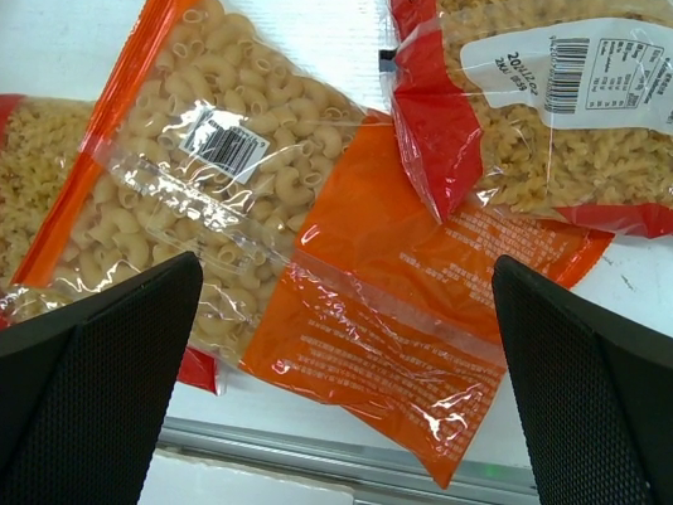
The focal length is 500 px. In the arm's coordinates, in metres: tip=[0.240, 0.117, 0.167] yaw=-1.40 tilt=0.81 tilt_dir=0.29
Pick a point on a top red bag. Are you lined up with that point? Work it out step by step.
Top red bag: at (582, 73)
Spot straight below the gripper: (380, 225)
Gap right in the picture ≈ 0.088 m
Gap up in the picture ≈ 0.069 m
Picture right, in the arm's axes = (cos(yaw), sin(yaw)) = (cos(-1.40), sin(-1.40)) = (0.170, -0.985)
Picture up, in the arm's axes = (-sin(yaw), cos(yaw)) = (0.985, 0.170)
Move = gap right × picture right + gap up × picture up = 0.088 × (0.170, -0.985) + 0.069 × (0.985, 0.170) = (0.083, -0.075) m
New position = tip + move = (0.240, 0.117) + (0.083, -0.075) = (0.323, 0.042) m
Distance to move = √(0.083² + (-0.075)²) = 0.112 m
Lined up (within 0.02 m)? 0.112 ≥ 0.02, so no
